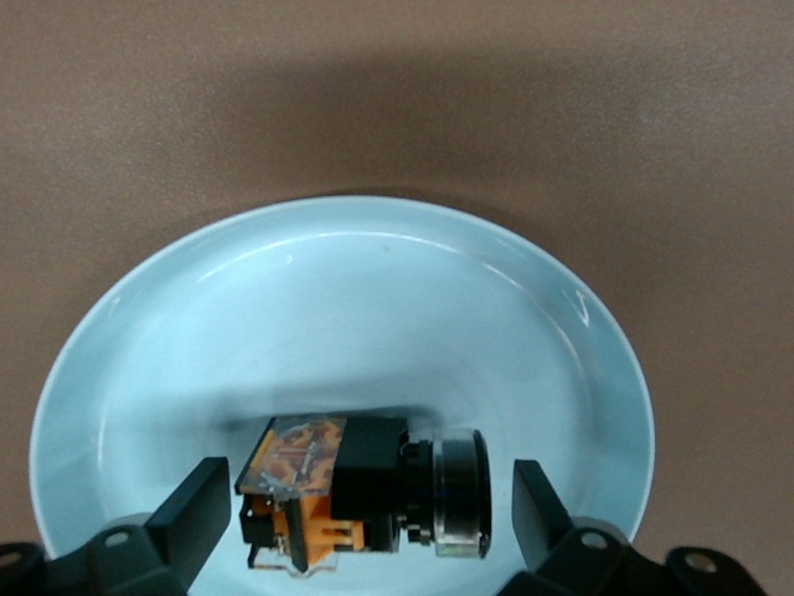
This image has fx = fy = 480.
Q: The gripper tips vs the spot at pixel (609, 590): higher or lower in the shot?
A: Higher.
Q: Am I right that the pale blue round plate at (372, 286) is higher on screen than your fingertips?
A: Yes.
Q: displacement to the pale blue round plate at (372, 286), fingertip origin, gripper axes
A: Right by 0.2 cm, then up by 6.9 cm, then back by 2.0 cm.
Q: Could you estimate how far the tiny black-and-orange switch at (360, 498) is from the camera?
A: 12.5 cm.
